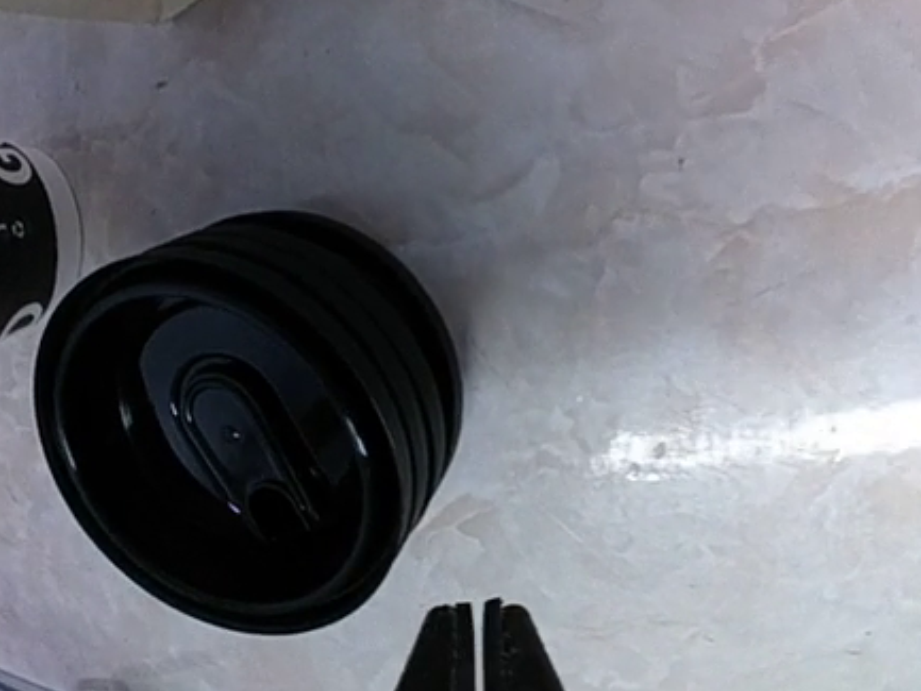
**Question:** Is 'go left' good advice for getting the gripper to the black cup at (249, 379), judging by the camera view?
A: no
B: yes
**Answer:** B: yes

**Question:** Relative to the black cup, is steering to the right a move toward or away from it?
A: toward
B: away from
**Answer:** B: away from

